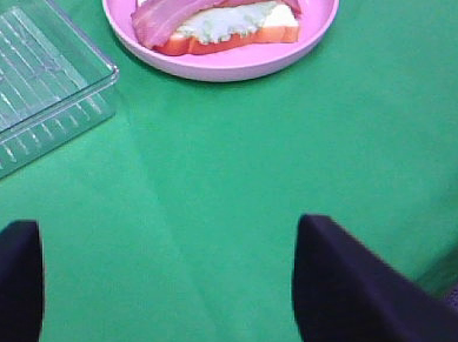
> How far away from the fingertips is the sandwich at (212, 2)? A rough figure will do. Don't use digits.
sixteen inches
